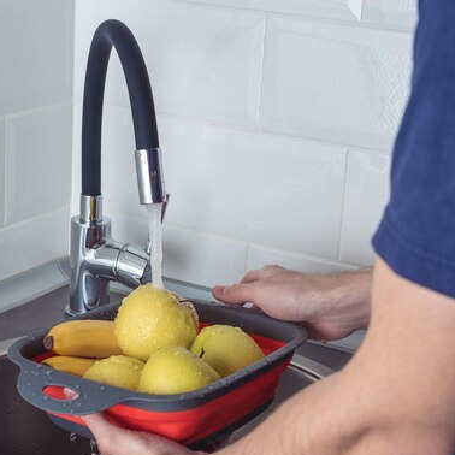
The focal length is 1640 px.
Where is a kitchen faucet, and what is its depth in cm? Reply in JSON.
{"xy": [148, 175], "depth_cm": 181.1}
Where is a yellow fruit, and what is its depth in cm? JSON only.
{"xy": [154, 321], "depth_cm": 172.6}
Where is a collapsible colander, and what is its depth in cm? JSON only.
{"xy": [165, 411], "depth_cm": 158.6}
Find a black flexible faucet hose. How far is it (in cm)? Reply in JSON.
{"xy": [96, 96], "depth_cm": 190.7}
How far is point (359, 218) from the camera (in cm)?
197.2
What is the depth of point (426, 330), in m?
1.25
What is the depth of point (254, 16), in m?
1.97
